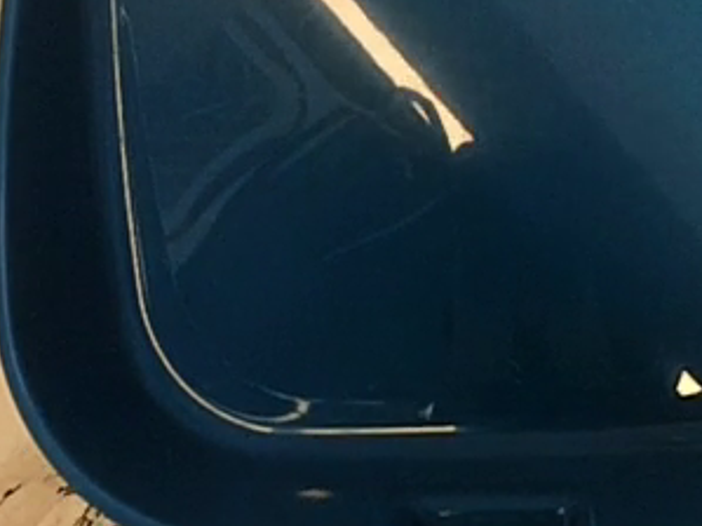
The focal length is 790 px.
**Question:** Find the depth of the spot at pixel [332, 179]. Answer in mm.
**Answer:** 101 mm.

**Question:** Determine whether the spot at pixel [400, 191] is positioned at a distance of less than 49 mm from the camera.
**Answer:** No.

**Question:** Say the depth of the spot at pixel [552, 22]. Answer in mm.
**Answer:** Approximately 96 mm.

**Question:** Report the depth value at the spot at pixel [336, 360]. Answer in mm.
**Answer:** That's 100 mm.

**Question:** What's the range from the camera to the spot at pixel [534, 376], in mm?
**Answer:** The spot at pixel [534, 376] sits about 95 mm away.

